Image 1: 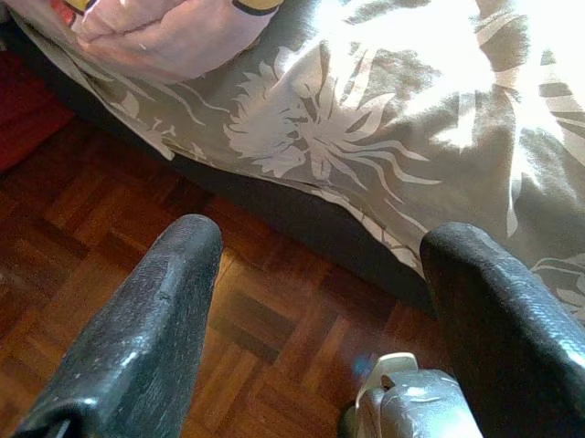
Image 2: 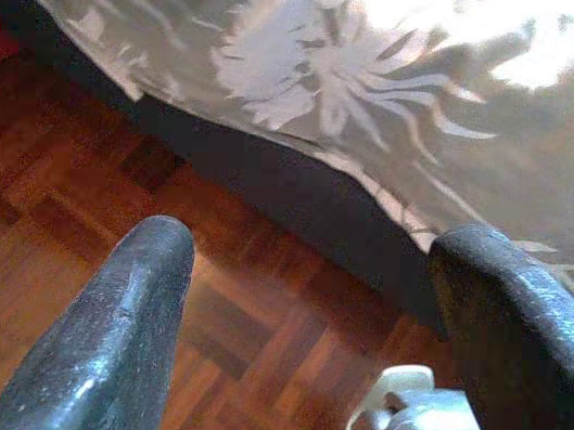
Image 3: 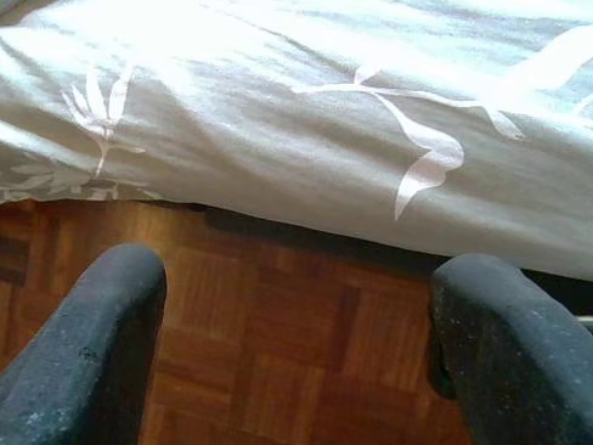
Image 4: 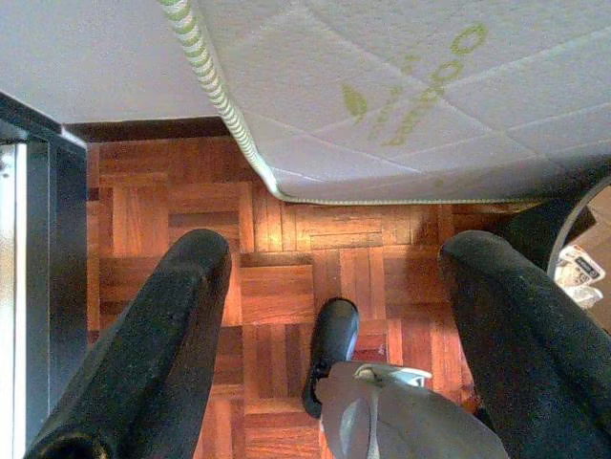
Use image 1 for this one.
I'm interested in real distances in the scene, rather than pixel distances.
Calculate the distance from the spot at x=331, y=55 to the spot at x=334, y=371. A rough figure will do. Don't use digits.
Forty-nine centimetres.
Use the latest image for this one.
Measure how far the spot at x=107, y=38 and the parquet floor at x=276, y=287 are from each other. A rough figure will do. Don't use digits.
Forty-three centimetres.
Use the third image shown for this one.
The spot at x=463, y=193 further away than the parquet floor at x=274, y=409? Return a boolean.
False
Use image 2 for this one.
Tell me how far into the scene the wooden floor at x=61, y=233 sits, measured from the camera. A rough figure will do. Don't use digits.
Sixty-one centimetres.
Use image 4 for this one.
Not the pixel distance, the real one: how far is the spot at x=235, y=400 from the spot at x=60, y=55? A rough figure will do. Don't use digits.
Fifty-five centimetres.
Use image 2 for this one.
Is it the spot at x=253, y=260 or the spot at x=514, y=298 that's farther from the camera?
The spot at x=253, y=260.
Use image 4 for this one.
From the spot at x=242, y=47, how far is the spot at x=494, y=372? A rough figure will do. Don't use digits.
Sixteen centimetres.
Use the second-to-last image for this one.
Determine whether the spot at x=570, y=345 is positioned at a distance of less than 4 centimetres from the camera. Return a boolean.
False
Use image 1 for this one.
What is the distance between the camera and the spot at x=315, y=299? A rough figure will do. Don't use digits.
Sixty-three centimetres.
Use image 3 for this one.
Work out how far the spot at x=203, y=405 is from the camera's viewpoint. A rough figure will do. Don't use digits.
Seventy-six centimetres.
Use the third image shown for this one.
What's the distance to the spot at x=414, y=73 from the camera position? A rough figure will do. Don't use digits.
Twenty-three centimetres.
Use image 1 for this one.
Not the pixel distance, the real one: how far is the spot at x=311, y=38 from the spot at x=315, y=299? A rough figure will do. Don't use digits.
Forty-five centimetres.
